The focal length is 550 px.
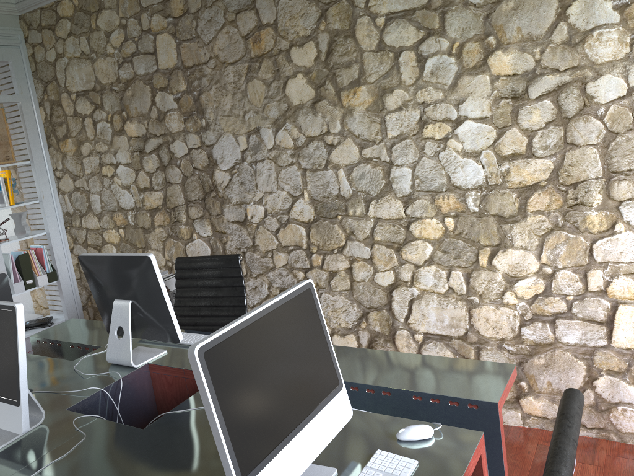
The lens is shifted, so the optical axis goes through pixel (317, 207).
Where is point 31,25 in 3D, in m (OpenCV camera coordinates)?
(-2.15, -1.37, 4.14)

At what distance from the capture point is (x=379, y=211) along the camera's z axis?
2.94 metres

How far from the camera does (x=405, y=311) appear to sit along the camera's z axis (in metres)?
2.99

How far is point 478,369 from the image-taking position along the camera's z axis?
1.90 m

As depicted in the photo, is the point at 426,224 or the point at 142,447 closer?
the point at 142,447

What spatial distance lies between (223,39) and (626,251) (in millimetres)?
2399

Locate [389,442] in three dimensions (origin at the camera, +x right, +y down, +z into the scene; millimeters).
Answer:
(206, 663, 1549)

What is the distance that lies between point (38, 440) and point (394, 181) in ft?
6.30

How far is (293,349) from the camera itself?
1.42 meters

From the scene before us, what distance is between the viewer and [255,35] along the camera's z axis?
313 centimetres

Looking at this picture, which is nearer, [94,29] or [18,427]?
[18,427]

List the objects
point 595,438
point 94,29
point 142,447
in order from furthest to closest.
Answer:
point 94,29, point 595,438, point 142,447

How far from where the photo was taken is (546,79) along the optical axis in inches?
94.2

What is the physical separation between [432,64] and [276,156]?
1059 mm

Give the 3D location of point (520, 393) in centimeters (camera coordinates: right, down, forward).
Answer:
(102, 93, 274)

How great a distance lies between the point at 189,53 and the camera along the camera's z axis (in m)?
3.41

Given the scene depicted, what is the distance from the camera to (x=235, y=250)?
354cm

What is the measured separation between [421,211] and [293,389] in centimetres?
161

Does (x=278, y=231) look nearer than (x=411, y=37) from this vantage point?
No

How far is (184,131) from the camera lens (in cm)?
356

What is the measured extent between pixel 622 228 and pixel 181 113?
8.48 feet

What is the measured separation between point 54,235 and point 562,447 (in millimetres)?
4234

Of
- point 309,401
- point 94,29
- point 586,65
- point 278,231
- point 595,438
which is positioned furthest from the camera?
point 94,29
